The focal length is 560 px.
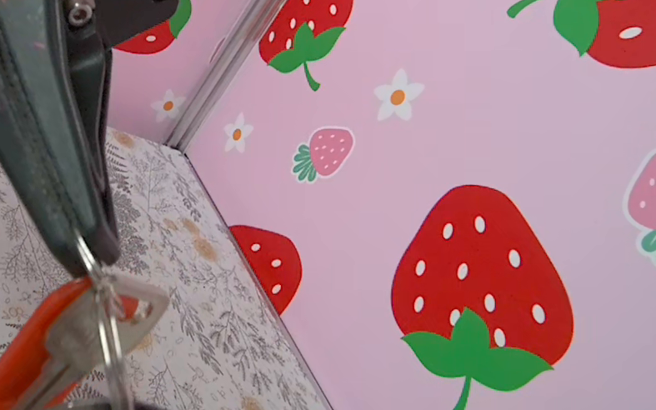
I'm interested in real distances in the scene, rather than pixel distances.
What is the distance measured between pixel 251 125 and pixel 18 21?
2.636ft

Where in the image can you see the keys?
(21,371)

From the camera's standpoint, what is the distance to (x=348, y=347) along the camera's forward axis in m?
0.726

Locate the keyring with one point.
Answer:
(113, 348)

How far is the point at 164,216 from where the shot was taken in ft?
2.391

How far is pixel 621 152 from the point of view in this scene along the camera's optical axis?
2.010 feet

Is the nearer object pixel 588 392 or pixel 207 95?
pixel 588 392

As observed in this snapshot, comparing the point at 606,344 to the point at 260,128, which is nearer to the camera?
the point at 606,344

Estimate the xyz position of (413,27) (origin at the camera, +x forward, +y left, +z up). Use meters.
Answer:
(0.756, -0.097, 0.209)

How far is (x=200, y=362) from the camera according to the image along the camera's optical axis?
572mm

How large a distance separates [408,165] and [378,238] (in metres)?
0.088

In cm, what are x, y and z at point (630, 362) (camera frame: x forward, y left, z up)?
(58.2, -22.7, -11.5)

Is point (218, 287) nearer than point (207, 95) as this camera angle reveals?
Yes

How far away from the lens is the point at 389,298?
0.710m

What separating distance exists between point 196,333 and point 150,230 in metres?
0.146

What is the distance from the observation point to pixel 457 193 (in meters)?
0.689

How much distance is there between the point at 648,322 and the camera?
22.90 inches

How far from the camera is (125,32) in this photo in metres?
0.155

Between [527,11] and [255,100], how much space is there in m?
0.377
